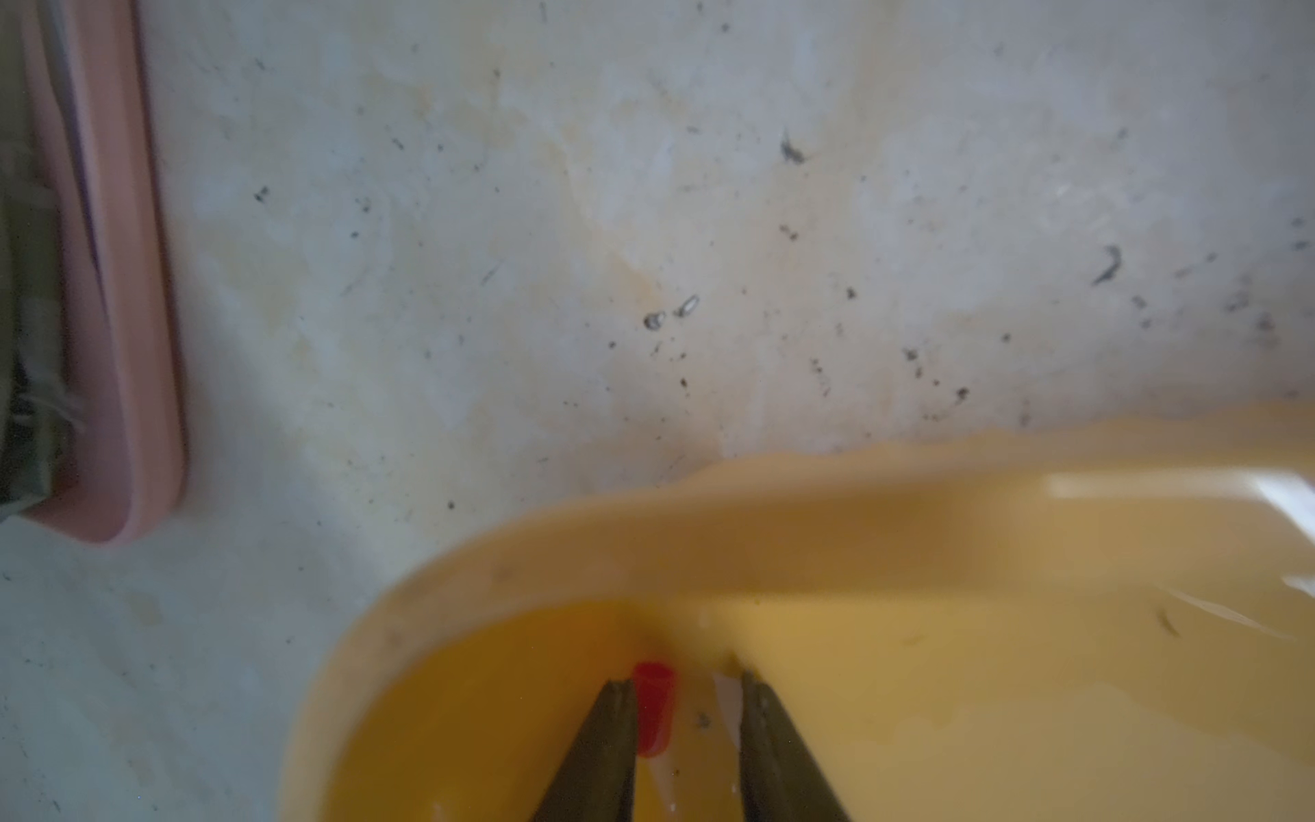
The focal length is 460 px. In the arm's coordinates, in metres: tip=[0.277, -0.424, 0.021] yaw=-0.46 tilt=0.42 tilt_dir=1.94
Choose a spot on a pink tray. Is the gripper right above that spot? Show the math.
Pink tray: at (142, 285)
Going straight down, the gripper lands at: (683, 669)
Error right in the picture ≈ -0.147 m
Error up in the picture ≈ 0.080 m
Picture right, in the arm's axes = (cos(yaw), sin(yaw)) = (cos(-0.46), sin(-0.46)) = (0.896, -0.444)
Picture up, in the arm's axes = (-sin(yaw), cos(yaw)) = (0.444, 0.896)
Move = error right × picture right + error up × picture up = -0.147 × (0.896, -0.444) + 0.080 × (0.444, 0.896) = (-0.096, 0.137) m
New position = tip + move = (0.277, -0.424) + (-0.096, 0.137) = (0.181, -0.287) m
Distance to move = √((-0.096)² + 0.137²) = 0.167 m
Lined up (within 0.02 m)? 0.167 ≥ 0.02, so no
